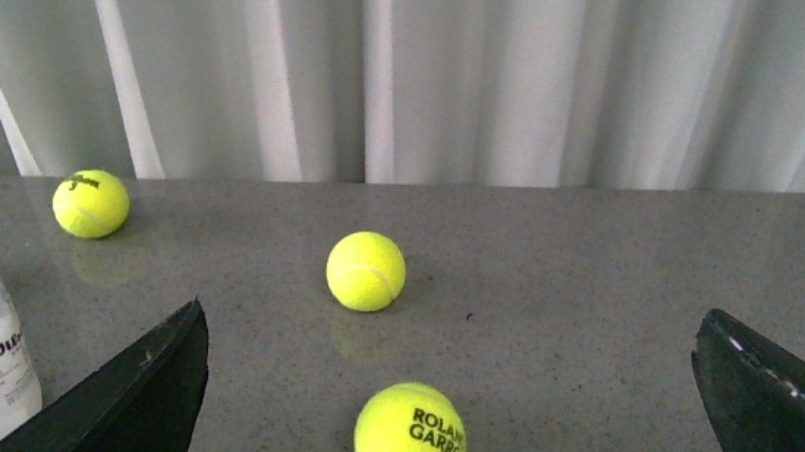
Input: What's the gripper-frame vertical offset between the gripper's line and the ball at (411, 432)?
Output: down 21.8 centimeters
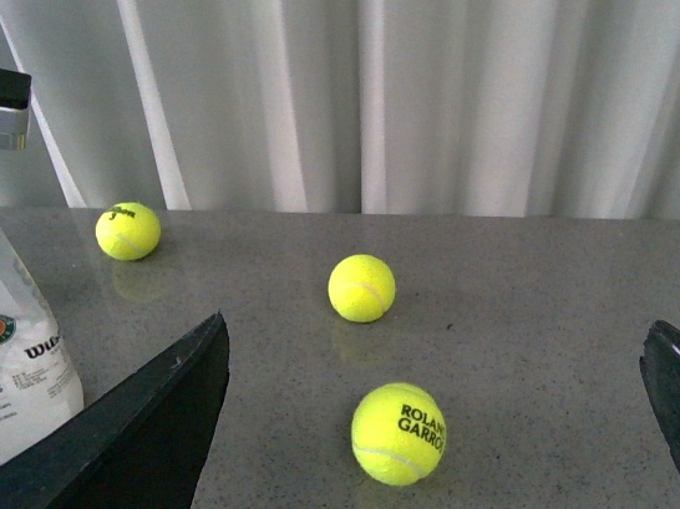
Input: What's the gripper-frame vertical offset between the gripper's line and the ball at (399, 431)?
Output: down 22.0 centimeters
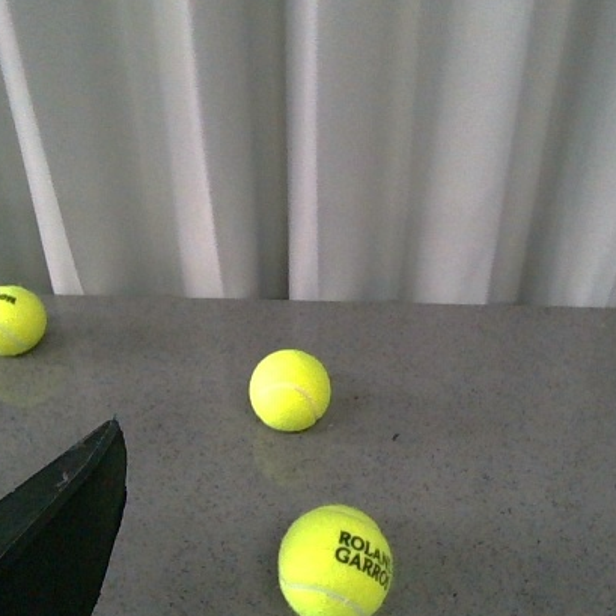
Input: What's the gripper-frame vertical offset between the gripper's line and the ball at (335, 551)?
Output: down 21.7 centimeters
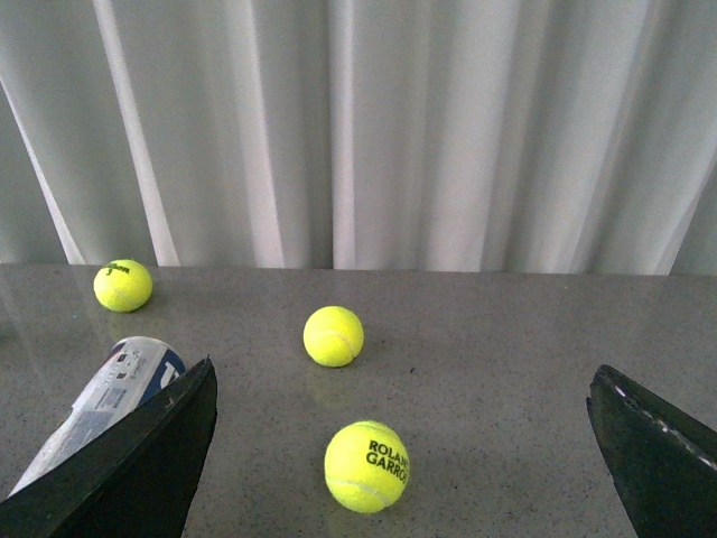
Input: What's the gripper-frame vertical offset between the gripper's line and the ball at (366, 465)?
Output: down 22.1 centimeters
